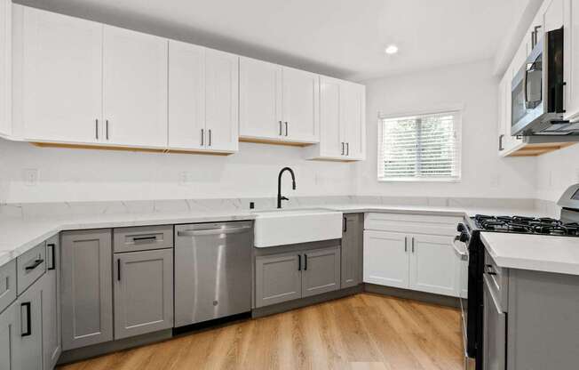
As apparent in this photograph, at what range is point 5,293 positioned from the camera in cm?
136

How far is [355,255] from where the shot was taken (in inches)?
139

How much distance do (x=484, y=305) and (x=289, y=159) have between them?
2.51 m

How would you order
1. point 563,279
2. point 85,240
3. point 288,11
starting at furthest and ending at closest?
point 288,11
point 85,240
point 563,279

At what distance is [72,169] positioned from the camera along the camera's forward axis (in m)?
2.66

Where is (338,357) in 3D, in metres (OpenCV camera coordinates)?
(0.33, 1.17, 2.28)

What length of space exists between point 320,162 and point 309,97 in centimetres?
87

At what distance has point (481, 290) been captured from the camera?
183cm

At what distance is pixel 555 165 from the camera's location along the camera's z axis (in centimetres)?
285

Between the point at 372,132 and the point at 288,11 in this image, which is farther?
the point at 372,132

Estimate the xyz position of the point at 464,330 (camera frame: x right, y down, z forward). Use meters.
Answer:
(1.11, 0.92, 2.12)

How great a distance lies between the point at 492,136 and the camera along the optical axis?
142 inches

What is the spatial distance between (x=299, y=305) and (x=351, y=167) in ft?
6.37

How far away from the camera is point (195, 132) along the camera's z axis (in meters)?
2.86

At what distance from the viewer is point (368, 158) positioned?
4.31 meters

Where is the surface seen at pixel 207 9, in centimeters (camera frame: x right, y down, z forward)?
(-64, -136, 260)

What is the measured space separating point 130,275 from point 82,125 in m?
1.12

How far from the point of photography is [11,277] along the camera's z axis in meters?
1.43

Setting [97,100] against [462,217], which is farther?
[462,217]

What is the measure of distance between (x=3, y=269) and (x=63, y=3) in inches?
82.8

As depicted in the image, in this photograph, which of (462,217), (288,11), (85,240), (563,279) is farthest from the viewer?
(462,217)

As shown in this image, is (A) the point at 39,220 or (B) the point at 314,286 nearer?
(A) the point at 39,220

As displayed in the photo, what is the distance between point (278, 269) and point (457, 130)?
8.40 ft
